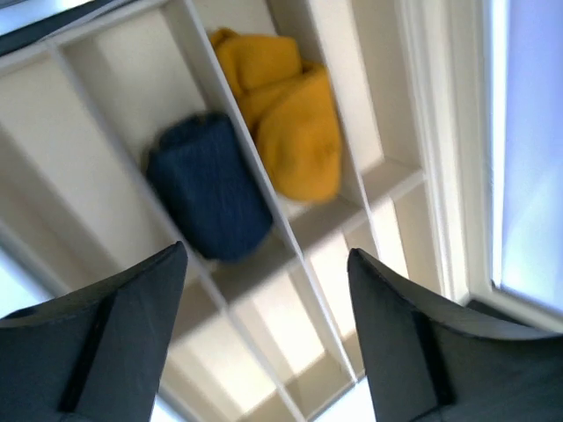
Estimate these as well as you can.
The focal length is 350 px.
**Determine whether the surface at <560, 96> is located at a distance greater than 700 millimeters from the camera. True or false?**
false

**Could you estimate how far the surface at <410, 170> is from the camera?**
Somewhere near 264 millimeters.

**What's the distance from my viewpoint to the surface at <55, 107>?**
173 millimeters or so.

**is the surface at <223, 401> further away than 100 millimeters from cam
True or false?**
true

